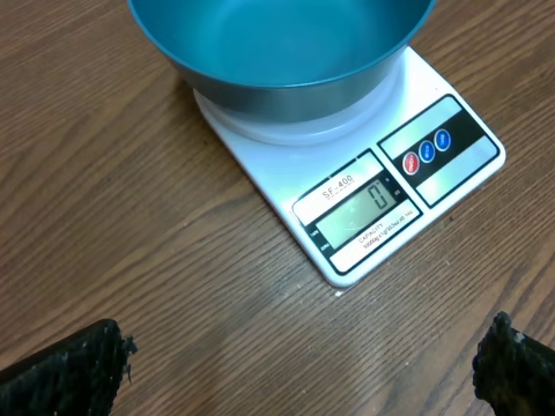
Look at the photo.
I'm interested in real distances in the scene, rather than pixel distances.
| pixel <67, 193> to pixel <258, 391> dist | 19 cm |
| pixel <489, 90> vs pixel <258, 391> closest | pixel <258, 391> |
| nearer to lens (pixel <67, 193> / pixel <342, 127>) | pixel <342, 127> |
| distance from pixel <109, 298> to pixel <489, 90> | 31 cm |
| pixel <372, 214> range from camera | 23 cm |
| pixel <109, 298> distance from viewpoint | 25 cm |
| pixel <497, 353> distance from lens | 9 cm |
